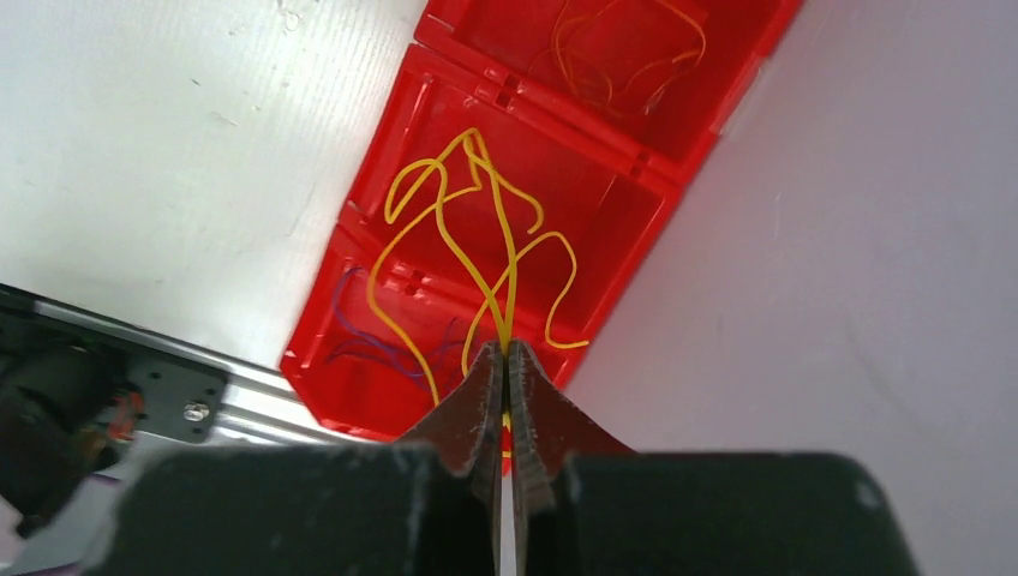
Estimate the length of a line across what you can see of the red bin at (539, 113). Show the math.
Real span ≈ 18.2 cm
Edge pixels: (387, 105), (641, 261)
Span in the image = √((641 − 387)² + (261 − 105)²) = 298 px
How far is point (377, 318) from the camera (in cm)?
38.0
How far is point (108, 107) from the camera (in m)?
0.32
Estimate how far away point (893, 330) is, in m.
0.17
